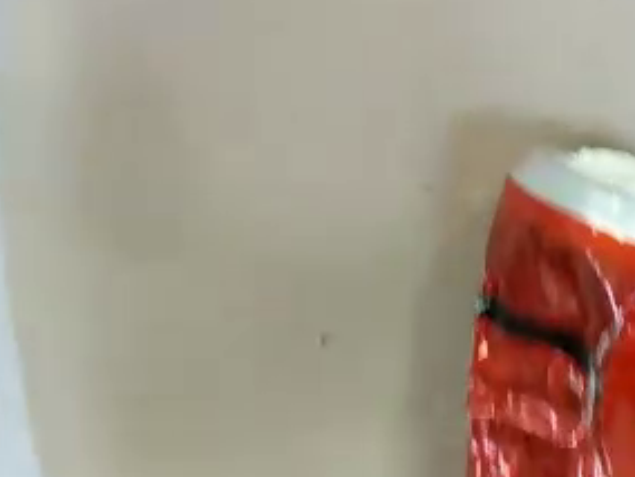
The crushed red can at (600, 455): more than 32 centimeters from the lens or not? No.
Let me know the depth of pixel (414, 359). (Unit: cm) The depth is 18.0 centimeters.
Pixel (305, 466) closer than pixel (213, 14)? No.
Measure the straight-line distance from the crushed red can at (600, 455) to pixel (77, 265). (Unit: cm) Straight line: 12.0 centimeters.
